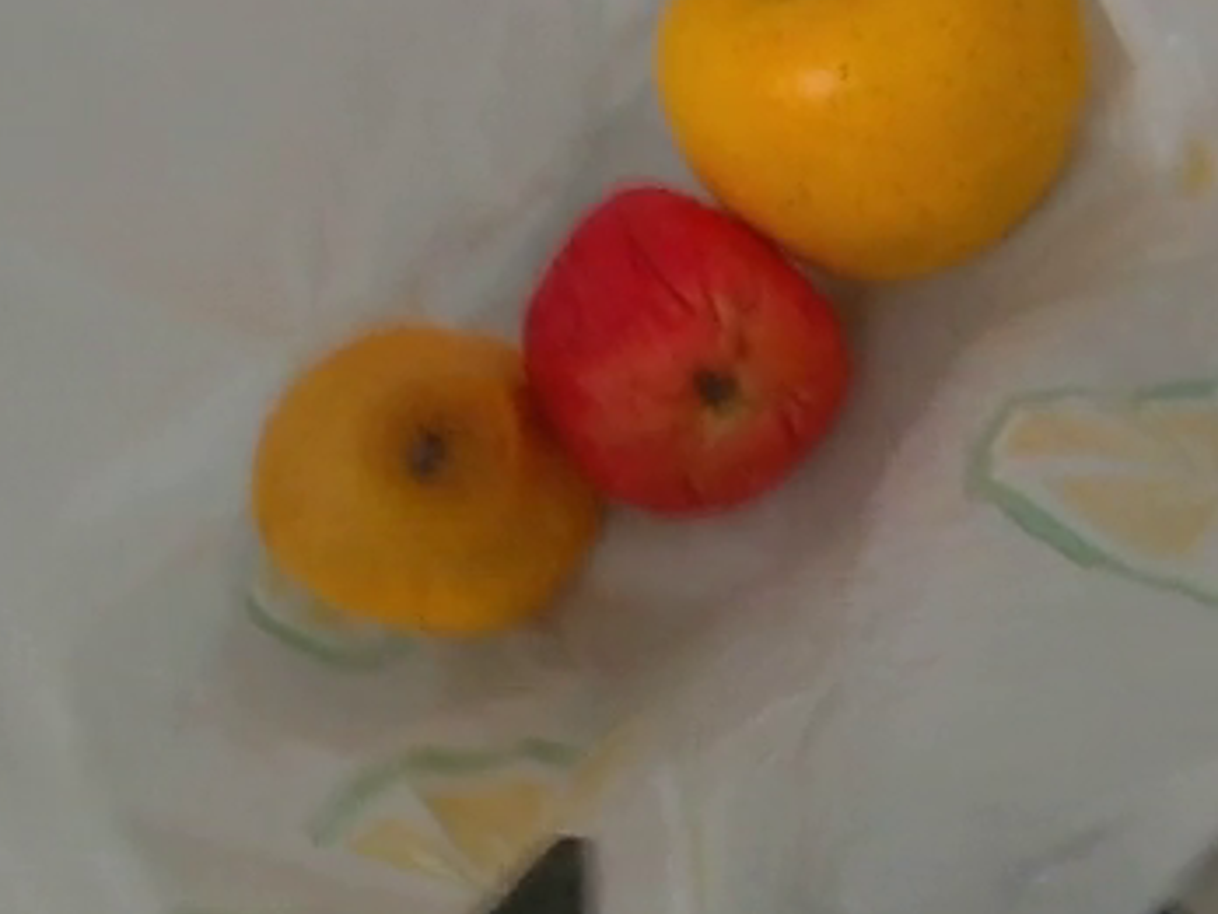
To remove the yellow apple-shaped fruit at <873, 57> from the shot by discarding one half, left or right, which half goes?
right
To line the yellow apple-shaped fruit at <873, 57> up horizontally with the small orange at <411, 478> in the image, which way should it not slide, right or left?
right
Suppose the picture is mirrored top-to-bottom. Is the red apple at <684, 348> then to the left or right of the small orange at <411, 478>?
right
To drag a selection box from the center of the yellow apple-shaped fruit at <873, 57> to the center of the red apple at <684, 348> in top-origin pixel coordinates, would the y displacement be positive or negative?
positive
